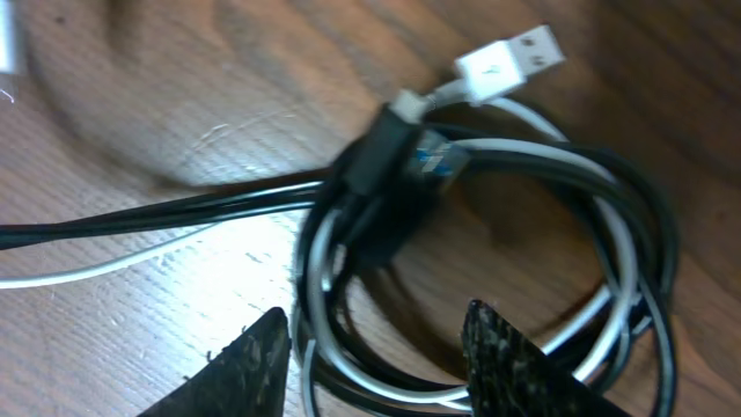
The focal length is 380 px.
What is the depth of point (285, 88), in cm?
11.5
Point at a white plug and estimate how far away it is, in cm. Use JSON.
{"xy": [494, 68], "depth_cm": 10.1}
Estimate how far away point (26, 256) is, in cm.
13.6
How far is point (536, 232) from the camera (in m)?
0.12
